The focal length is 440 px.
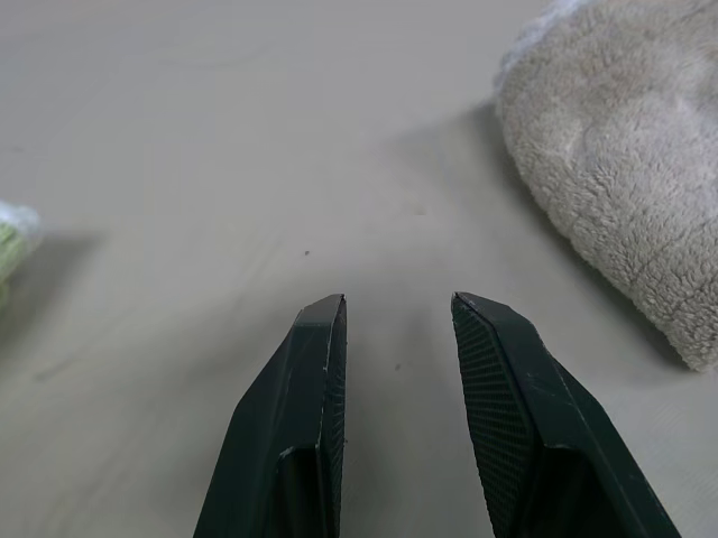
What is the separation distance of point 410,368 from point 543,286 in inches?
2.08

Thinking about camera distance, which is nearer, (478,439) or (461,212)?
(478,439)

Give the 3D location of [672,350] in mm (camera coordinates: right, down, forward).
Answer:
(82, 21, 114)

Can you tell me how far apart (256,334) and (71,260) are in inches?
3.44

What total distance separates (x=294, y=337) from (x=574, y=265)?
0.09m

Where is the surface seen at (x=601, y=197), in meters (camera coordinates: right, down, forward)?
(0.068, -0.020, 0.122)

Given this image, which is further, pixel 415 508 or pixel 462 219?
pixel 462 219

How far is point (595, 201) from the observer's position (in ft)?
0.41

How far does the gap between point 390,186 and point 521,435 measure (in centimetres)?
11.8

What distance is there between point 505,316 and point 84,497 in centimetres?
10.9

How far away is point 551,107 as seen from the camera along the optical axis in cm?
13.8

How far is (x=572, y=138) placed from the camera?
132 mm

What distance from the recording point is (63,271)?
16.1 cm

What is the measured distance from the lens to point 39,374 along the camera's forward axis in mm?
133

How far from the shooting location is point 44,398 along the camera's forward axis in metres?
0.13

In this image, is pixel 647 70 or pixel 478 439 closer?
pixel 478 439

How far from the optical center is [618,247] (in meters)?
0.12

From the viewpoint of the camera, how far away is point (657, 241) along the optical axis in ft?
0.38

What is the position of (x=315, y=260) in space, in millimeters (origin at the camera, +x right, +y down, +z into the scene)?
(-14, -3, 148)

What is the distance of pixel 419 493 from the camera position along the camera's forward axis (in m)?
0.07

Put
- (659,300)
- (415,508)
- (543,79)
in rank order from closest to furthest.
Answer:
1. (415,508)
2. (659,300)
3. (543,79)

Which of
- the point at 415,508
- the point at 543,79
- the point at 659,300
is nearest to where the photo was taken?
the point at 415,508

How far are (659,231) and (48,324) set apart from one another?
187 mm
